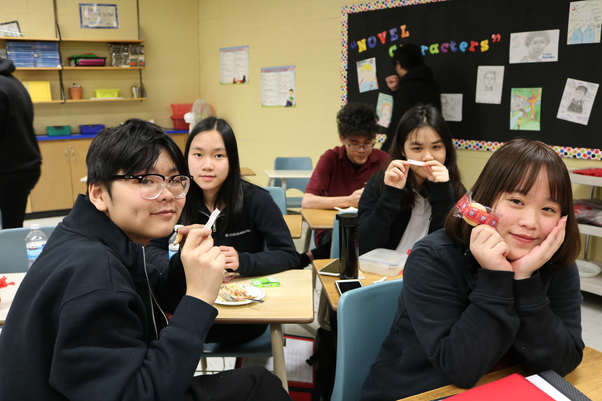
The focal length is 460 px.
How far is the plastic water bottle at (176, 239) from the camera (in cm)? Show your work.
Edge pixels: (179, 224), (170, 259)
Actual size ≈ 14.9 cm
Apparent size = √((179 - 170)² + (259 - 224)²) = 36 px
Depth = focal length · actual size / apparent size = 460 · 14.9 / 36 = 190.4 cm
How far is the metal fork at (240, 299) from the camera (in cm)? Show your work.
Edge pixels: (219, 295), (264, 301)
Actual size ≈ 15.5 cm
Apparent size = √((264 - 219)² + (301 - 295)²) = 45 px
Depth = focal length · actual size / apparent size = 460 · 15.5 / 45 = 158.4 cm
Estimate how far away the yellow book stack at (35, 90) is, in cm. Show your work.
Edge pixels: (22, 83), (49, 83)
Actual size ≈ 33.5 cm
Apparent size = 49 - 22 = 27 px
Depth = focal length · actual size / apparent size = 460 · 33.5 / 27 = 570.7 cm
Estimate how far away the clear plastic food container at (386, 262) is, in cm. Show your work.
Edge pixels: (359, 256), (404, 266)
Actual size ≈ 19.0 cm
Apparent size = √((404 - 359)² + (266 - 256)²) = 46 px
Depth = focal length · actual size / apparent size = 460 · 19.0 / 46 = 190.0 cm
